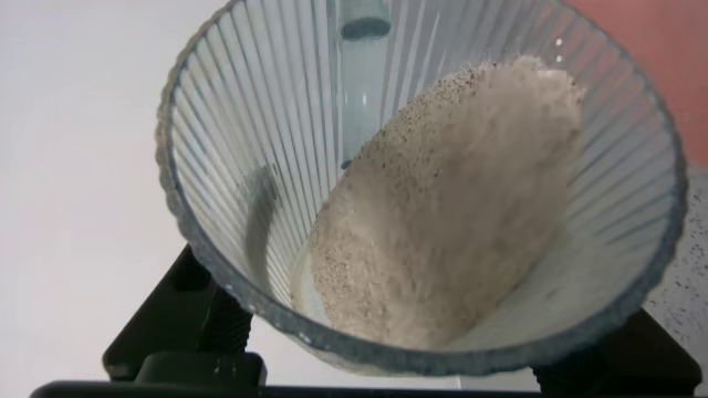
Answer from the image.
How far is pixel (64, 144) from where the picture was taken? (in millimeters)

334 millimeters or so.

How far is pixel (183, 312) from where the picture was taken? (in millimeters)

73 millimeters or so.

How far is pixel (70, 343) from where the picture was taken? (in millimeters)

358 millimeters or so.

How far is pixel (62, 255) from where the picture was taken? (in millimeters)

346 millimeters or so.

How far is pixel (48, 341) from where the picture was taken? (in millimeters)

355 millimeters or so.

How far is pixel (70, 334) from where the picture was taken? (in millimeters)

357 millimeters or so.

